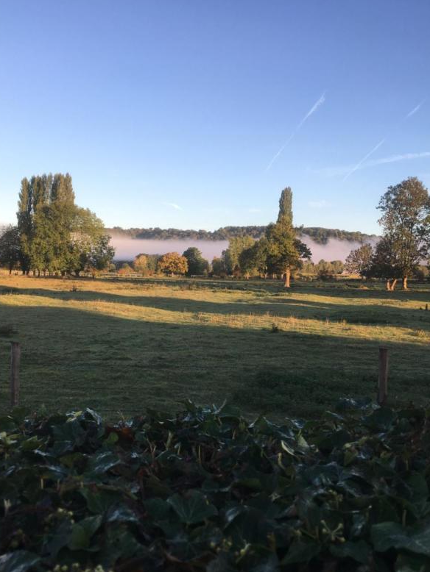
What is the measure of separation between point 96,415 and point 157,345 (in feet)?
33.4

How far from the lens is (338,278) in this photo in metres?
65.5

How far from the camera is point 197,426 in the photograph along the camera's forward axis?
6.06ft

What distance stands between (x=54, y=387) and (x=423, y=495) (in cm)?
720

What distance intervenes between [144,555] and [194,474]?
476mm

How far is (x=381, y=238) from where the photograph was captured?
44.4 m

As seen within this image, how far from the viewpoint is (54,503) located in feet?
3.71

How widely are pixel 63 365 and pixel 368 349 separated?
780 centimetres

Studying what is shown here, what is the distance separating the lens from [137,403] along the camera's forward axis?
6.81m

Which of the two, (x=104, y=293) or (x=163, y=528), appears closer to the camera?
(x=163, y=528)

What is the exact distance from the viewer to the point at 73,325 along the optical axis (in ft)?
50.6

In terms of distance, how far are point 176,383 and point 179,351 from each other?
3.01 metres

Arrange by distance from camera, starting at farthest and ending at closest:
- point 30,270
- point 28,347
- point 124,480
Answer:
point 30,270 → point 28,347 → point 124,480

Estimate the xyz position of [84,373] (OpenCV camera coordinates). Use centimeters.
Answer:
(-258, 174, 862)

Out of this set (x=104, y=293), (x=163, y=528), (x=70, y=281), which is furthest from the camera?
(x=70, y=281)

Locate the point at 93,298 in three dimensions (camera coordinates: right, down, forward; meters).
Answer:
(-7.24, 0.78, 26.21)

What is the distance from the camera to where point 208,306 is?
23.2 meters

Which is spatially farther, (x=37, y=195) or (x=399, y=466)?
(x=37, y=195)

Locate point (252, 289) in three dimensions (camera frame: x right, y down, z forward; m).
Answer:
(3.24, 0.31, 38.82)

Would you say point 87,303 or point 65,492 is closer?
point 65,492

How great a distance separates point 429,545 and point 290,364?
365 inches

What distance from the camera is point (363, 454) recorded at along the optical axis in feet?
4.98

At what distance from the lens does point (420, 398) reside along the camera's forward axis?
745 cm
